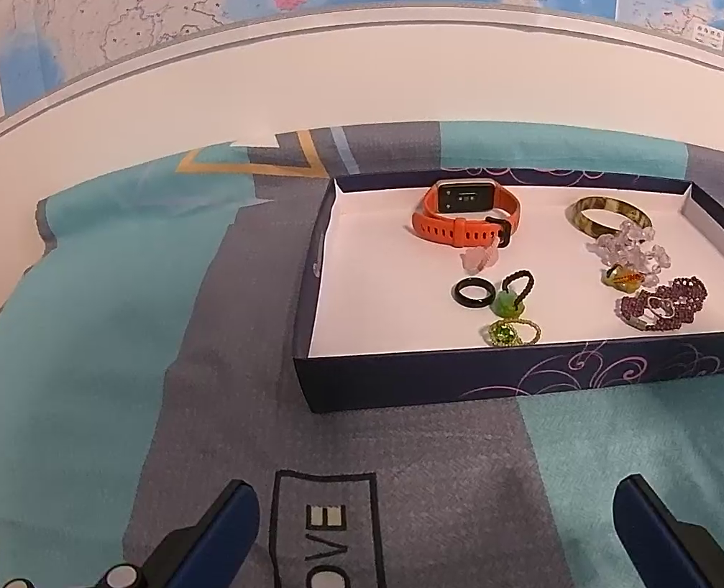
Seen from the camera, the printed cloth at 71,325 lies at a depth of 0.26 m.
The camera sees the spot at 372,526 at a depth of 0.14 m.
The spot at 248,350 is farther from the camera than the spot at 588,505 by 0.09 m.
